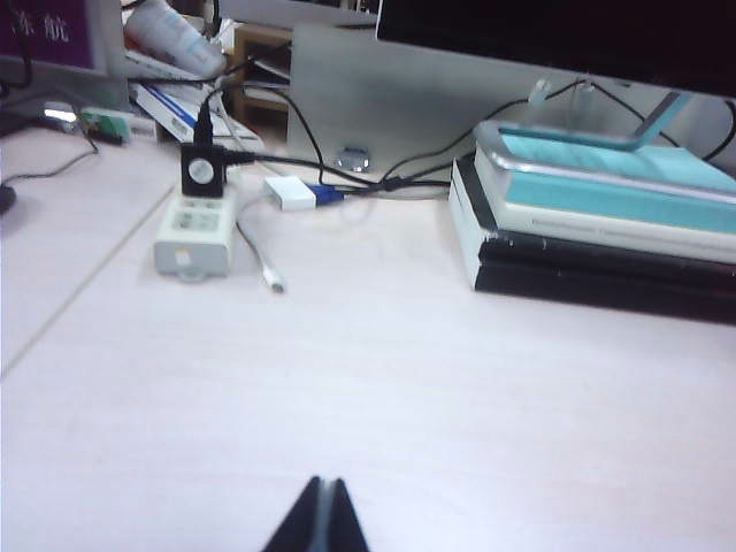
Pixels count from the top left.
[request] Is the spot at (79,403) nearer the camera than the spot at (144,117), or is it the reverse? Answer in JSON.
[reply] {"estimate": "spot at (79,403)"}
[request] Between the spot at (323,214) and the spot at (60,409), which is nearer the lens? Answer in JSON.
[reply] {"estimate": "spot at (60,409)"}
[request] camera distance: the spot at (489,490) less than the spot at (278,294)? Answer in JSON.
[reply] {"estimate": true}
